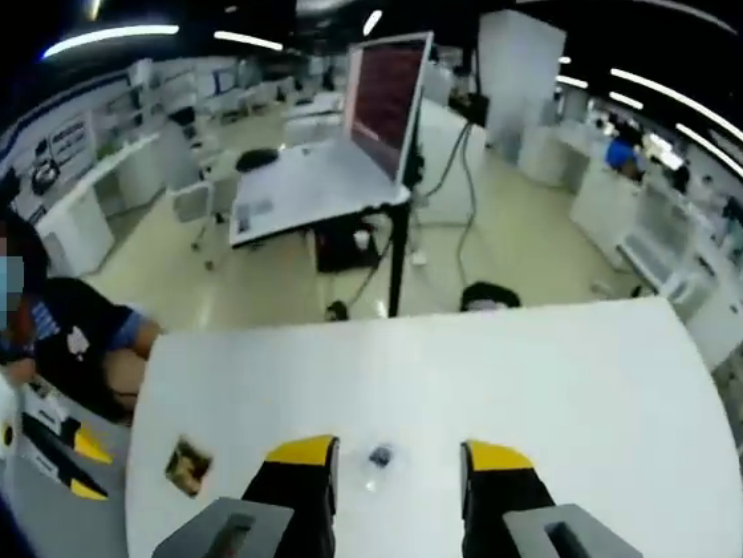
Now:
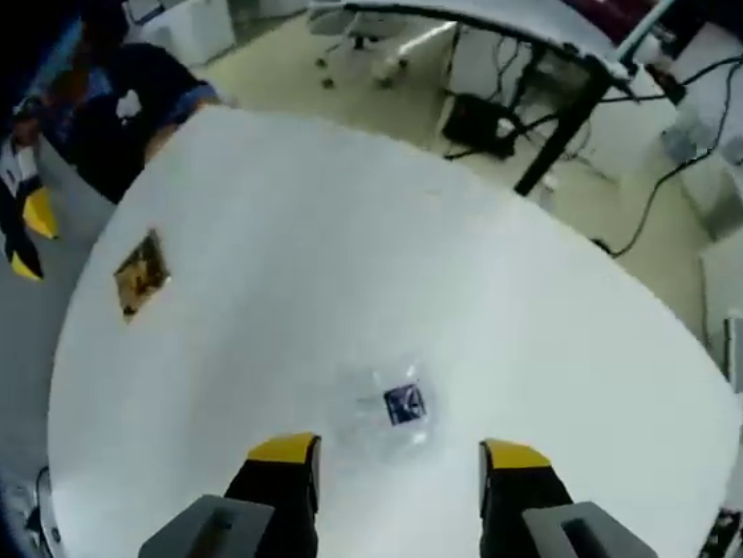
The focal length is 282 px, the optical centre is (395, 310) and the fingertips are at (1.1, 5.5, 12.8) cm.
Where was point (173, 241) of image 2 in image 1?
[201, 437]
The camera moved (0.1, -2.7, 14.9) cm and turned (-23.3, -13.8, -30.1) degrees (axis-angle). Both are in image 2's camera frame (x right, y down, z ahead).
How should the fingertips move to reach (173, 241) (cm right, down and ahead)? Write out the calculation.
Same point in image 1: (201, 437)
Lens distortion: too large to triangulate
Depth by eye ~ 17.2 cm
Right of the camera ~ -18.2 cm
Down from the camera ~ -5.7 cm
From the fingertips = (right, down, depth) - fingertips = (-18.2, -5.7, 17.2) - (1.1, 5.5, 12.8) = (-19.3, -11.2, 4.4) cm
If I closed now, would that point be between the fingertips? no
